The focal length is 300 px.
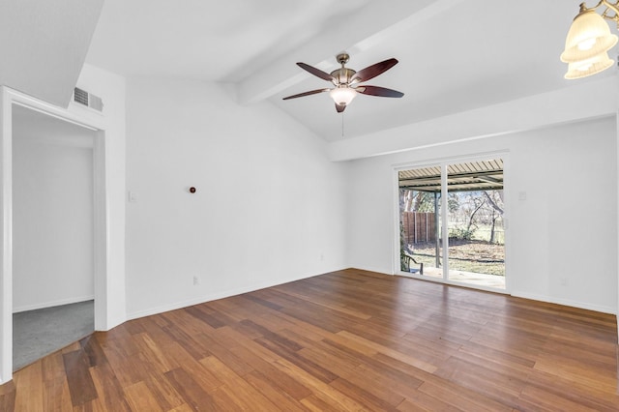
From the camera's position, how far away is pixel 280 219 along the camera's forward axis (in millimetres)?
5293

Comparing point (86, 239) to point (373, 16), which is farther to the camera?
point (86, 239)

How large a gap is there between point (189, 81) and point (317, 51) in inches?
76.8

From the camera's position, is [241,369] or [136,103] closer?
[241,369]

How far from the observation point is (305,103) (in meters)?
4.97

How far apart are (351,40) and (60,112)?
2820mm

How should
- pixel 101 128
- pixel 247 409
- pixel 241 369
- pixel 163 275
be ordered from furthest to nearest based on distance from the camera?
pixel 163 275 → pixel 101 128 → pixel 241 369 → pixel 247 409

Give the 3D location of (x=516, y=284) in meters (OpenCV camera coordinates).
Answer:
(3.02, 1.15, 4.36)

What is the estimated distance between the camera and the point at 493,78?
3.59 m

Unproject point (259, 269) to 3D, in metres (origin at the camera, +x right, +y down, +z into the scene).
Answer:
(-0.82, 1.04, 4.94)

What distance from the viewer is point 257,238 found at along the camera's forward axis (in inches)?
193

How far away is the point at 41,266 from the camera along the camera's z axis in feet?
13.5

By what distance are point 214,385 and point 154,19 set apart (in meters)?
3.05

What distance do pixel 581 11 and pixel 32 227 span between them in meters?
5.80

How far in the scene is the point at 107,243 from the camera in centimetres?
330

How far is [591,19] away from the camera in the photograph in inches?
54.4

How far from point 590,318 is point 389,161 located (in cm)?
368

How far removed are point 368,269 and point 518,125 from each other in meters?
3.70

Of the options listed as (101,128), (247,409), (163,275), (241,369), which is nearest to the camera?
(247,409)

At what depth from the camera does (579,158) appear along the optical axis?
3832 mm

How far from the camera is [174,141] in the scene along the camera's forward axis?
3.96m

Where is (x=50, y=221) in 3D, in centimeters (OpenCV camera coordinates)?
(-358, 22, 414)
